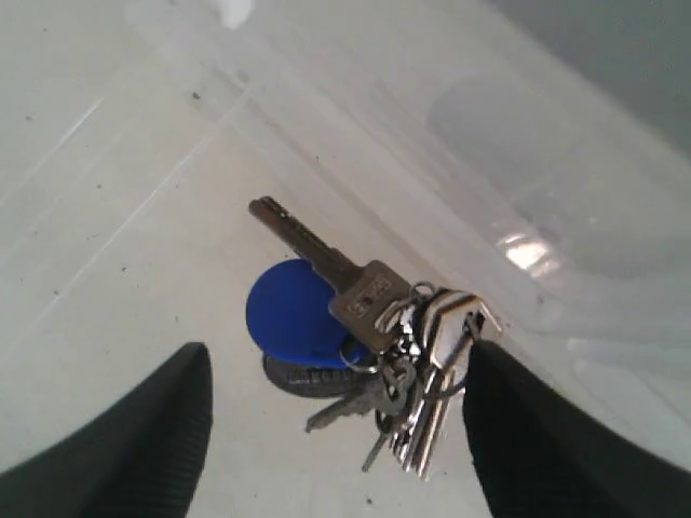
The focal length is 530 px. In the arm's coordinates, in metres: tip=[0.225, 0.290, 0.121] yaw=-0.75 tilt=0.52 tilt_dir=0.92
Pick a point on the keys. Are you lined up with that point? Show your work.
Keys: at (373, 302)
Going straight down, the gripper lands at: (345, 368)
Gap right in the image ~ 0.008 m
Gap up in the image ~ 0.018 m
Image right, in the arm's axes = (cos(yaw), sin(yaw)) = (cos(-0.75), sin(-0.75)) = (0.732, -0.682)
Image up, in the arm's axes = (-sin(yaw), cos(yaw)) = (0.682, 0.732)
Move = gap right * image right + gap up * image up = 0.008 * (0.732, -0.682) + 0.018 * (0.682, 0.732) = (0.018, 0.008) m
New position = tip + move = (0.225, 0.290) + (0.018, 0.008) = (0.243, 0.298) m
Distance to move = sqrt(0.018**2 + 0.008**2) = 0.01970 m
Lined up (within 0.02 m)? 0.01970 < 0.02, so yes
